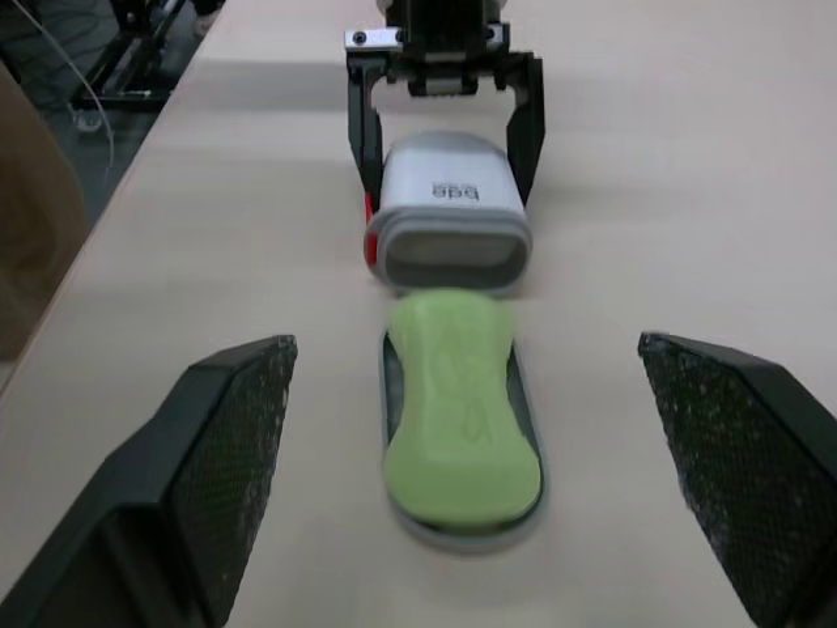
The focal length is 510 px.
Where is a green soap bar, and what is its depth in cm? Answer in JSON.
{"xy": [461, 463], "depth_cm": 15.4}
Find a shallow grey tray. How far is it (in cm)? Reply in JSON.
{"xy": [487, 539], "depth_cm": 15.5}
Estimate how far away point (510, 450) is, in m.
0.16
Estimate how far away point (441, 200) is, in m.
0.21
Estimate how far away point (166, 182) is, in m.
0.28
